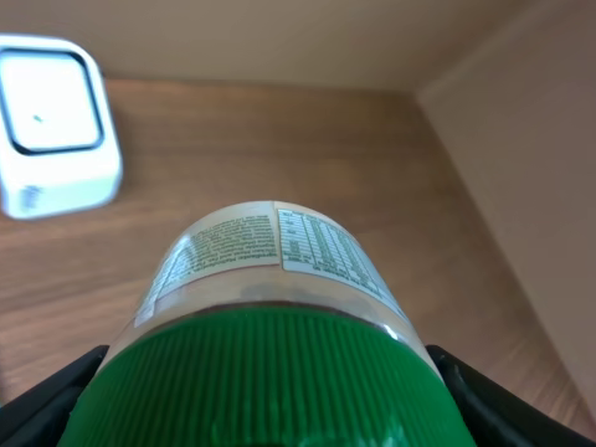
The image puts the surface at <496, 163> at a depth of 30.7 inches.
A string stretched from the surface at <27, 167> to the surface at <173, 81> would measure 9.5 inches.
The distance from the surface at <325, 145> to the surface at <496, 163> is 14.7 inches.
